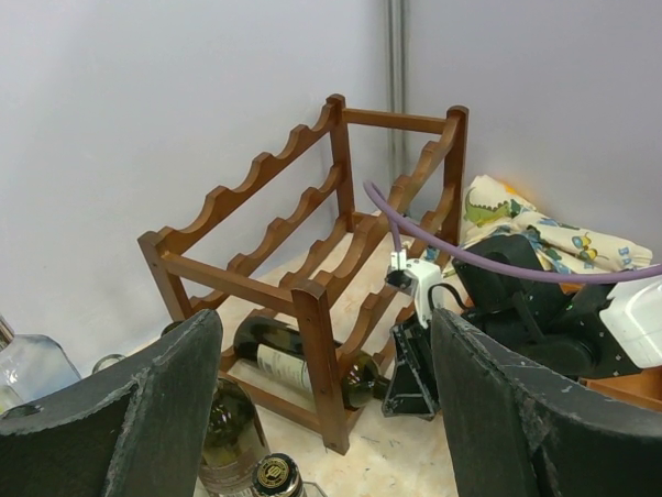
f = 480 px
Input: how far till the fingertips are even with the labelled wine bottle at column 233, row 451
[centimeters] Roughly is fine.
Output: 6
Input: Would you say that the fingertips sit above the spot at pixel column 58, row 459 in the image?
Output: Yes.
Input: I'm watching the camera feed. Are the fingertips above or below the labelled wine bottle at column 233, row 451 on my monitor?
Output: Above.
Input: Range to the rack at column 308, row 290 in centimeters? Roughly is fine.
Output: 43
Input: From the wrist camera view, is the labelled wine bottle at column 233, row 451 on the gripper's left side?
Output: Yes.
